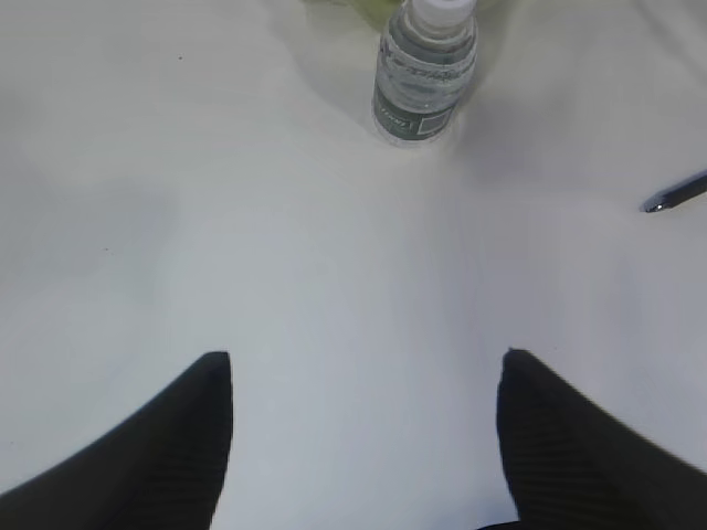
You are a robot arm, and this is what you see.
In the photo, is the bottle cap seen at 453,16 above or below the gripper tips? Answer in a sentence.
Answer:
The bottle cap seen at 453,16 appears above the gripper tips in the photo.
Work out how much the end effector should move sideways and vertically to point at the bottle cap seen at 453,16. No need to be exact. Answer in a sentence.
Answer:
The lateral and vertical move bringing the gripper in line with the bottle cap seen at 453,16 is 4 centimetres right and 8 centimetres up.
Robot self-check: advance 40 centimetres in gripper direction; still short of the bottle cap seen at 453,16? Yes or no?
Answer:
no
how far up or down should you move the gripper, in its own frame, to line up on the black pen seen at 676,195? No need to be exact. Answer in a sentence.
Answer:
The TCP, moving up or down in the gripper's frame to center on the black pen seen at 676,195, needs to go 4 centimetres down.
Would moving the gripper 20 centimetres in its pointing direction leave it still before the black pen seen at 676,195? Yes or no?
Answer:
yes
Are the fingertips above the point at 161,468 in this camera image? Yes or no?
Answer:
Yes.
